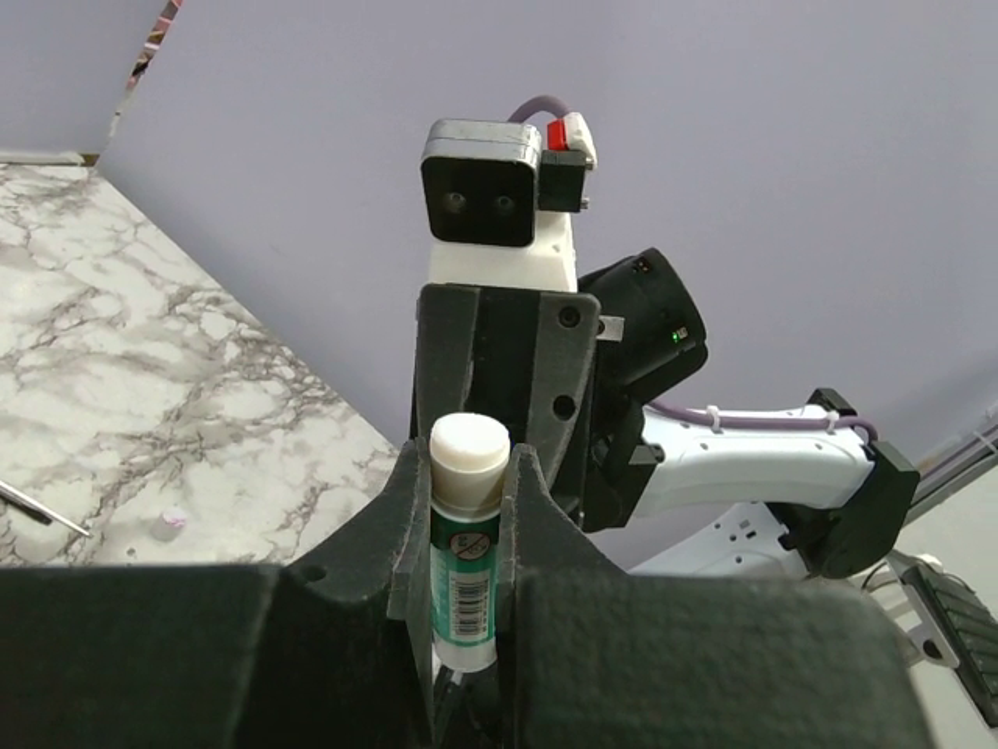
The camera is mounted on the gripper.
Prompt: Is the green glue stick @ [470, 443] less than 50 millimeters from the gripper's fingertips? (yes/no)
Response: yes

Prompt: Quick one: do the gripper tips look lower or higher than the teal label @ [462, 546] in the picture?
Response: higher

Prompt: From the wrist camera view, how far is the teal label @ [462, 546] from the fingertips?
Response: 23 millimeters

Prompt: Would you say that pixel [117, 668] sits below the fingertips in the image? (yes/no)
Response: yes

